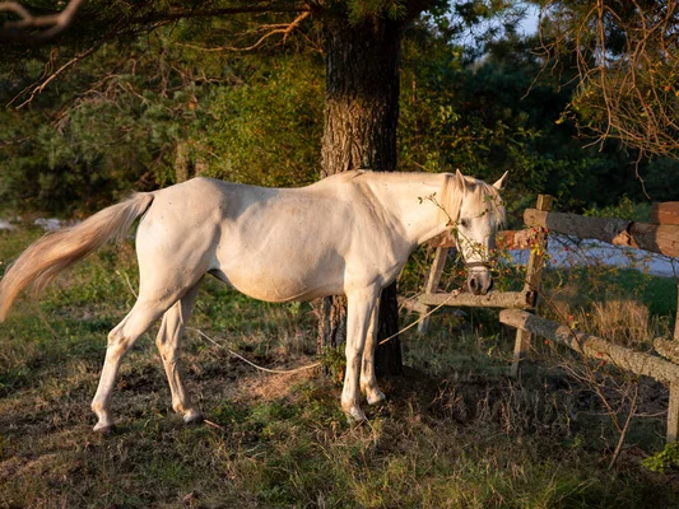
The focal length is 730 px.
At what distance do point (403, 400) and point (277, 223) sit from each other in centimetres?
169

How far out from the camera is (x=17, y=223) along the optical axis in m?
16.8

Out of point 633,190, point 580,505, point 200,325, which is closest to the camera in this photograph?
point 580,505

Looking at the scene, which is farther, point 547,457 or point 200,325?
point 200,325

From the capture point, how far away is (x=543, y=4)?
5148mm

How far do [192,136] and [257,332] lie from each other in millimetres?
3865

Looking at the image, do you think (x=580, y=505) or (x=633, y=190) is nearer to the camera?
(x=580, y=505)

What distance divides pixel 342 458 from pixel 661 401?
3.46 metres

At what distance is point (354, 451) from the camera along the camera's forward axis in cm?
445

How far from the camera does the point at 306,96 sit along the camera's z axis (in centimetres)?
852

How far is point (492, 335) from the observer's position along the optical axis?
8884mm

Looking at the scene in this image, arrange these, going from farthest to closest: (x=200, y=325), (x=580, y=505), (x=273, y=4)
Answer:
(x=200, y=325) → (x=273, y=4) → (x=580, y=505)

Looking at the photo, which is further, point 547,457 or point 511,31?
point 511,31

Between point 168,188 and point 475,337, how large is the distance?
4.64 meters

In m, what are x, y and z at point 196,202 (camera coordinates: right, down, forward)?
(-0.94, -0.34, 4.81)

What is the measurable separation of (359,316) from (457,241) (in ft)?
2.82

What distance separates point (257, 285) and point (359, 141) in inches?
60.7

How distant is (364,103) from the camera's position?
5.73m

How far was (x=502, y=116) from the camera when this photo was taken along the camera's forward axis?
10.3m

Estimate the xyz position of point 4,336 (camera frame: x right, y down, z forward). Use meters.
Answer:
(-3.41, 0.84, 7.45)

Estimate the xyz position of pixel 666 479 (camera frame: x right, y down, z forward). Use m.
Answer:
(1.93, 1.33, 4.25)

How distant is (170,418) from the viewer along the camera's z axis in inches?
203

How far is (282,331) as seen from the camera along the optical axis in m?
7.93
